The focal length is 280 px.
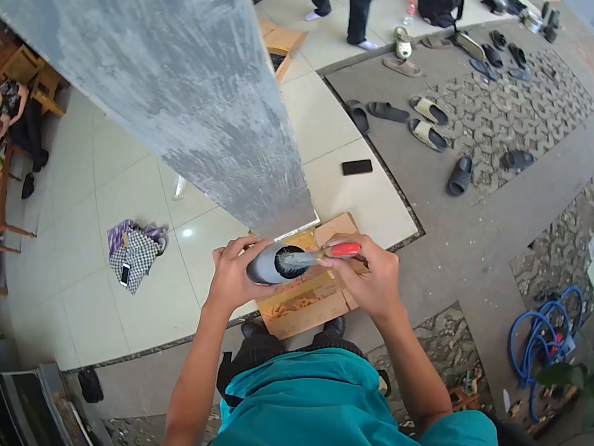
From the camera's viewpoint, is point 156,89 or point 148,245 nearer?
point 156,89

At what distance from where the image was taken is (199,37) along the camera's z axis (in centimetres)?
28.8

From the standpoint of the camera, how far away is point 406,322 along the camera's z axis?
1.121 ft

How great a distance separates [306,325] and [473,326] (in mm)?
891

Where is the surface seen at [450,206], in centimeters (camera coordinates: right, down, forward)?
(82.5, -8.0, 134.2)

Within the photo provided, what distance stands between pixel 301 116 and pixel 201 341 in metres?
1.37

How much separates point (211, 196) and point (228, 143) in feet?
0.66

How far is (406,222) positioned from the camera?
1.35 m

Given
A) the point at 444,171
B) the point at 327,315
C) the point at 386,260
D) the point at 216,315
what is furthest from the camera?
the point at 444,171

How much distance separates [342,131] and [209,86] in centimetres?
117.1

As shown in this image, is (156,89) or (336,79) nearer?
(156,89)

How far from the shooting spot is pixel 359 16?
1.37 metres

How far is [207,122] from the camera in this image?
1.477 feet

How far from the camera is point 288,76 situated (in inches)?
62.14

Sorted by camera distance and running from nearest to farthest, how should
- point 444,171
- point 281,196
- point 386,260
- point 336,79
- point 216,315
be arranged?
point 386,260 → point 216,315 → point 281,196 → point 444,171 → point 336,79

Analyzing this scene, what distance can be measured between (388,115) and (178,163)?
52.48 inches

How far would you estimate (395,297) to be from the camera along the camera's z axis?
0.33 metres

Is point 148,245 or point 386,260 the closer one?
point 386,260

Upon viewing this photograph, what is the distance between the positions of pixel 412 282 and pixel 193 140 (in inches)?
49.32

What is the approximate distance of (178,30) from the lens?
26.3cm

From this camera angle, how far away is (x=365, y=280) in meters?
0.33

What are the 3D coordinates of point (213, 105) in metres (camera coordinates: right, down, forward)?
(-0.136, -0.193, 0.419)

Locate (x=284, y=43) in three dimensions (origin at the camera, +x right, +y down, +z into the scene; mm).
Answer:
(-67, -1142, 1521)
